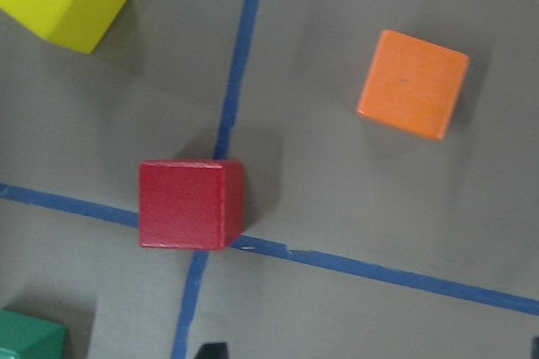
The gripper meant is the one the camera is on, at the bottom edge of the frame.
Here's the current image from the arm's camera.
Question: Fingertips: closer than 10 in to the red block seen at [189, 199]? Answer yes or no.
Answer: yes

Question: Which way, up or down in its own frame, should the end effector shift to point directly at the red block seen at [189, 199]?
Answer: up

